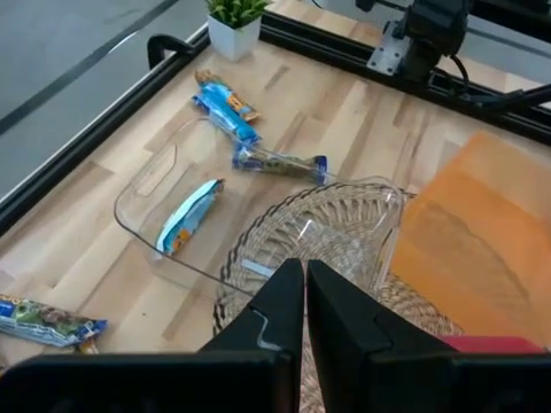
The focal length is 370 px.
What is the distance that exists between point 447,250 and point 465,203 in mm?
92

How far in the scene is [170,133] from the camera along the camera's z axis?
0.544 meters

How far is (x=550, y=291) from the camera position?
1.479 ft

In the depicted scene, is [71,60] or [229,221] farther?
[71,60]

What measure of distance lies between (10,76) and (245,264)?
1969mm

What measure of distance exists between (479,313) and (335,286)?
0.361 m

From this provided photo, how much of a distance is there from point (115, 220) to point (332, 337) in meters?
0.430

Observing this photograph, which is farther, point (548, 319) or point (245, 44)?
point (245, 44)

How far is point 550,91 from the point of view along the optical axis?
1.863 ft

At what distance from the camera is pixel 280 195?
0.501m

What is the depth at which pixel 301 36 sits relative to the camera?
711 mm

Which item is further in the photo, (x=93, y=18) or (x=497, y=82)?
(x=93, y=18)

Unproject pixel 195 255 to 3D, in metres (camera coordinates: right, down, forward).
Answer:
(-0.094, 0.058, 0.437)

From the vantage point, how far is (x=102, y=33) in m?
2.040

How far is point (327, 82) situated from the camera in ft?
2.144

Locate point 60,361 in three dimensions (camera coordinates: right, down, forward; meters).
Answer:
(-0.020, 0.015, 0.034)

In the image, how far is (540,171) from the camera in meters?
0.513
